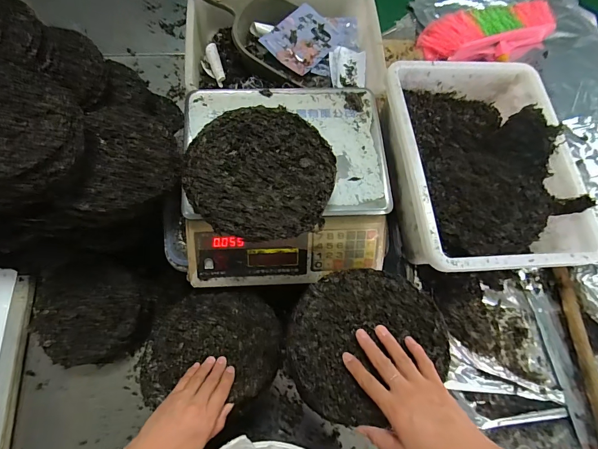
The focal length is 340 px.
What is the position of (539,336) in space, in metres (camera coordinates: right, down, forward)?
(0.402, 0.190, 0.627)

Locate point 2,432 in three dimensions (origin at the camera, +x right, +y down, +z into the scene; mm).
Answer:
(-555, 389, 571)

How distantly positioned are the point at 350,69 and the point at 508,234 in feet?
1.465

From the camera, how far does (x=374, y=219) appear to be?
0.561 m

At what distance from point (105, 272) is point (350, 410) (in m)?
0.499

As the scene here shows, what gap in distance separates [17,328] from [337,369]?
64.3cm

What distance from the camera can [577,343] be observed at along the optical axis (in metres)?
0.633

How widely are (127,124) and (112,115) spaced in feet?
0.097

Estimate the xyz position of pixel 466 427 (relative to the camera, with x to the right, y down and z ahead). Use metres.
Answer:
(0.163, 0.201, 0.358)

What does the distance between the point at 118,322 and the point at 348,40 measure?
0.767 metres

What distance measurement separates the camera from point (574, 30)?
0.883 metres

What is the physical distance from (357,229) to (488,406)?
1.136 ft

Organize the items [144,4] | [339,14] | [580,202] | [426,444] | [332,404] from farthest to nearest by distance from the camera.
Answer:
[144,4], [339,14], [580,202], [332,404], [426,444]

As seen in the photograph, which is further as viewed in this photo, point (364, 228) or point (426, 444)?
point (364, 228)

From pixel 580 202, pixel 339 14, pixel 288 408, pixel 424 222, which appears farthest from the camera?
pixel 339 14

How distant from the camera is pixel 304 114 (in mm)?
573

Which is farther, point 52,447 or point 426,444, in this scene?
point 52,447

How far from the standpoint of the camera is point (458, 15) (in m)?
0.806

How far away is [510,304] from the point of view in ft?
2.089

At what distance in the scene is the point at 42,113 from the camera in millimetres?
442

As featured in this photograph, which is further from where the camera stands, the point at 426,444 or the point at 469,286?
the point at 469,286

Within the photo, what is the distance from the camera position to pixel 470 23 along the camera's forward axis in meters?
0.785

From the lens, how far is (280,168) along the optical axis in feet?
1.533
